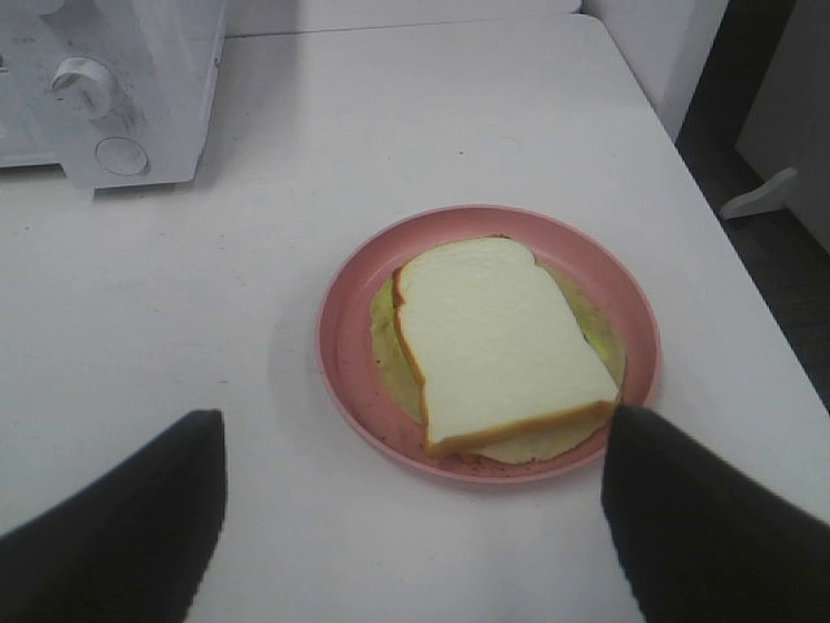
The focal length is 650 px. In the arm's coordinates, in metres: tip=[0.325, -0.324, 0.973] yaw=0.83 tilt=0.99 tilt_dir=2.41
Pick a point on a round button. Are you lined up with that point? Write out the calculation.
Round button: at (122, 156)
Going straight down, the gripper lands: below the picture
Error right in the picture ≈ -0.214 m
Error up in the picture ≈ 0.319 m
Picture right, in the arm's axes = (cos(yaw), sin(yaw)) = (cos(0.83), sin(0.83)) = (0.675, 0.738)
Picture up, in the arm's axes = (-sin(yaw), cos(yaw)) = (-0.738, 0.675)
Move = error right × picture right + error up × picture up = -0.214 × (0.675, 0.738) + 0.319 × (-0.738, 0.675) = (-0.380, 0.057) m
Target = tip + move = (0.325, -0.324) + (-0.380, 0.057) = (-0.055, -0.267) m
Distance to move = √((-0.380)² + 0.057²) = 0.384 m
Lined up (within 0.02 m)? 0.384 ≥ 0.02, so no
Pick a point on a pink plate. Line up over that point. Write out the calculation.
Pink plate: at (566, 249)
Going straight down, the gripper lands: below the picture
Error right in the picture ≈ 0.111 m
Error up in the picture ≈ 0.243 m
Picture right, in the arm's axes = (cos(yaw), sin(yaw)) = (cos(0.83), sin(0.83)) = (0.675, 0.738)
Picture up, in the arm's axes = (-sin(yaw), cos(yaw)) = (-0.738, 0.675)
Move = error right × picture right + error up × picture up = 0.111 × (0.675, 0.738) + 0.243 × (-0.738, 0.675) = (-0.104, 0.246) m
Target = tip + move = (0.325, -0.324) + (-0.104, 0.246) = (0.221, -0.078) m
Distance to move = √((-0.104)² + 0.246²) = 0.267 m
Already lined up (within 0.02 m)? 0.267 ≥ 0.02, so no
